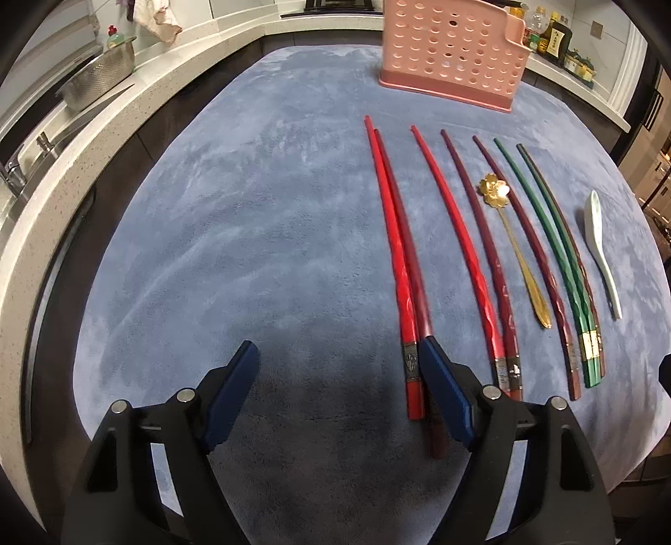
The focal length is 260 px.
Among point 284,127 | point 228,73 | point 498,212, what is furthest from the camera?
point 228,73

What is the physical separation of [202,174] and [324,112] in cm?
13.0

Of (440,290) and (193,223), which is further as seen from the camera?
(193,223)

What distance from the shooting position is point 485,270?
0.455ft

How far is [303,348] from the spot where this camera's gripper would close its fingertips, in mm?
18

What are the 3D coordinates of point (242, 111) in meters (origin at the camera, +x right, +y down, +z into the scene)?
(-0.104, -0.179, 0.234)

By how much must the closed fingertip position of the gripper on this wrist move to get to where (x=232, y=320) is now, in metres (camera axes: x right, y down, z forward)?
(-0.056, -0.008, 0.001)

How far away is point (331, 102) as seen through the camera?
0.757 ft

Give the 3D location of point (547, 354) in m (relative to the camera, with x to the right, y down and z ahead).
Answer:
(0.128, 0.050, 0.111)

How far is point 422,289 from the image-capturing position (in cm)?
13.4

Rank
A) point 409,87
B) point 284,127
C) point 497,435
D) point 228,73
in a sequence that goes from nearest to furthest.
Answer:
point 497,435 → point 284,127 → point 409,87 → point 228,73

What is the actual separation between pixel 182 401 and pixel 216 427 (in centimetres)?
1.4

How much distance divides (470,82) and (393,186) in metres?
0.214

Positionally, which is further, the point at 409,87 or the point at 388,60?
the point at 409,87

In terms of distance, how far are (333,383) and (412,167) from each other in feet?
0.518

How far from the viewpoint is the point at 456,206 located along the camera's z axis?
0.513 feet

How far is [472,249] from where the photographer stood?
141 millimetres

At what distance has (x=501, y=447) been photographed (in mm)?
44

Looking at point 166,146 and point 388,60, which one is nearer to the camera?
point 388,60

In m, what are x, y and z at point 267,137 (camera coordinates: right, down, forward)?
(-0.062, -0.121, 0.204)

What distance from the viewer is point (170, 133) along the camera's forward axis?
0.951 ft

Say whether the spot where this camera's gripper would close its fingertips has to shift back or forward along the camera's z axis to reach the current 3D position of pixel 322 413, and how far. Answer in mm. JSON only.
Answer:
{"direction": "back", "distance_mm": 21}

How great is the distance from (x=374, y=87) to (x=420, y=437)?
1.095 ft

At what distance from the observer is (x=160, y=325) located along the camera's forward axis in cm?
13.0

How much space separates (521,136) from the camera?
0.210m

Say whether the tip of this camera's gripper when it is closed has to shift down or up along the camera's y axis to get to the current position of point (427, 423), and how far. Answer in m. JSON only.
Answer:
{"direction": "down", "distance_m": 0.039}

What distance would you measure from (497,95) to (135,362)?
44.5cm
